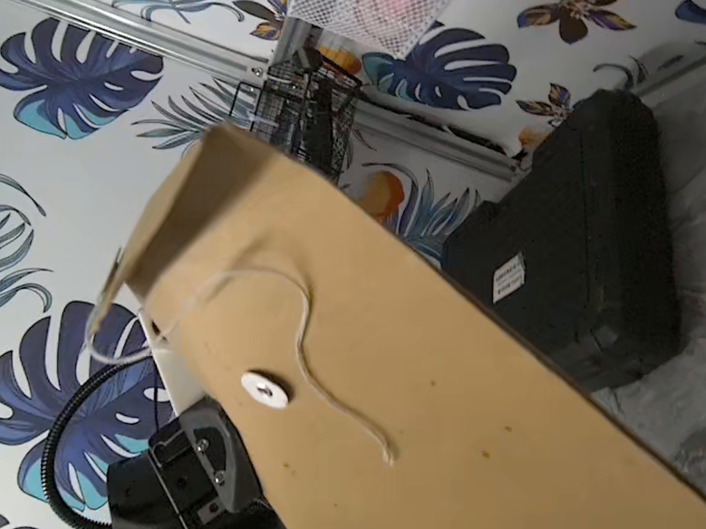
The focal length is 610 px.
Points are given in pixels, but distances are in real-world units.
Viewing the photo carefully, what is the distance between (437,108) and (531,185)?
0.259 metres

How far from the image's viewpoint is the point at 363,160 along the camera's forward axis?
0.943 metres

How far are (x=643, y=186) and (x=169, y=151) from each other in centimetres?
61.6

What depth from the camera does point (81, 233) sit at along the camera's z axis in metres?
0.820

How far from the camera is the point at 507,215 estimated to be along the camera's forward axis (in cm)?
75.9

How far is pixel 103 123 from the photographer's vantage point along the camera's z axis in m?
0.845

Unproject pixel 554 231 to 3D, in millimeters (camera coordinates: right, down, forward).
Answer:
(214, -34, 648)

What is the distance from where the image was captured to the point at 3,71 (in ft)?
2.683

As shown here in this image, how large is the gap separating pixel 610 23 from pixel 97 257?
68.6 cm

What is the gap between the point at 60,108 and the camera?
2.731 feet

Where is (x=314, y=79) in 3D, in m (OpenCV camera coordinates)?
(-0.050, -0.224, 0.779)

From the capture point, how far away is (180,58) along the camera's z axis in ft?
2.880

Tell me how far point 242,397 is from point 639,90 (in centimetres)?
61.1

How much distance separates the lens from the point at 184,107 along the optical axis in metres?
0.878

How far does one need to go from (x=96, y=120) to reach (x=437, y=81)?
1.569 feet

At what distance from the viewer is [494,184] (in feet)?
3.278

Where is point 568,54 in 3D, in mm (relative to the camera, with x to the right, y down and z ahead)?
(257, -234, 720)
